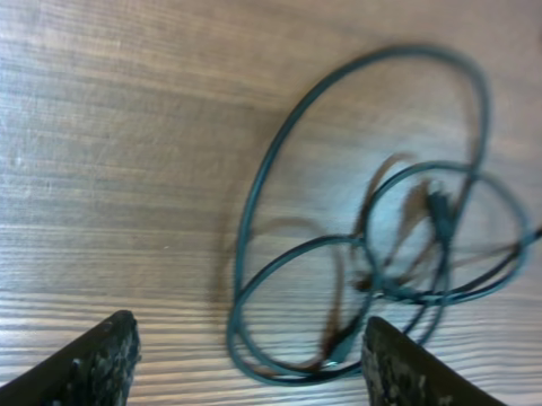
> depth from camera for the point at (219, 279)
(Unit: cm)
23.1 cm.
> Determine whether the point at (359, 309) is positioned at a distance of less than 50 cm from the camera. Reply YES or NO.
YES.
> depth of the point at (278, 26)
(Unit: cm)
21.0 cm.
